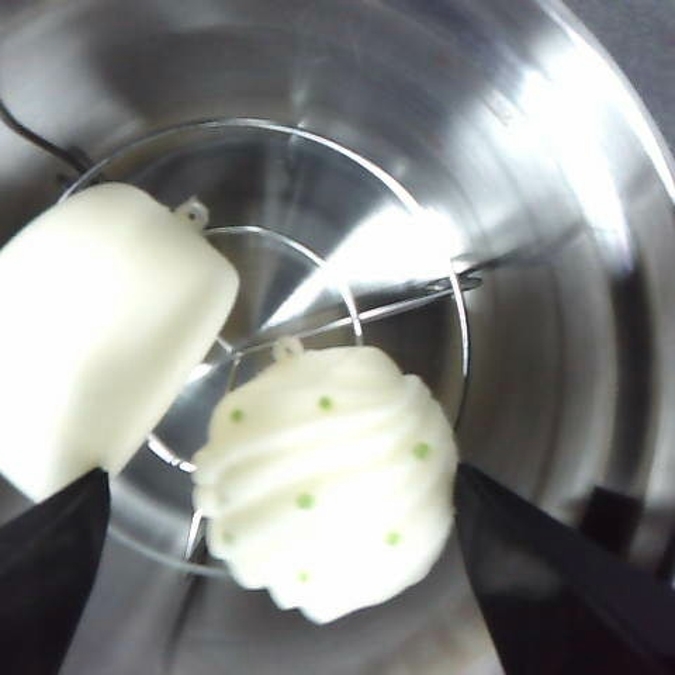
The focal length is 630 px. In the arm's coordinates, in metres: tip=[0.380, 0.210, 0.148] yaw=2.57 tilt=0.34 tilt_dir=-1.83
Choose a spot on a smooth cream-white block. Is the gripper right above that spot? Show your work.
Smooth cream-white block: at (80, 342)
Going straight down, the gripper lands at: (286, 487)
Gap right in the picture ≈ -0.037 m
Gap up in the picture ≈ 0.028 m
Picture right, in the arm's axes = (cos(yaw), sin(yaw)) = (cos(2.57), sin(2.57)) = (-0.841, 0.541)
Picture up, in the arm's axes = (-sin(yaw), cos(yaw)) = (-0.541, -0.841)
Move = gap right · picture right + gap up · picture up = -0.037 · (-0.841, 0.541) + 0.028 · (-0.541, -0.841) = (0.016, -0.044) m
Goal = tip + move = (0.380, 0.210) + (0.016, -0.044) = (0.396, 0.166) m
Distance to move = √(0.016² + (-0.044)²) = 0.047 m
Lined up (within 0.02 m)? 0.047 ≥ 0.02, so no
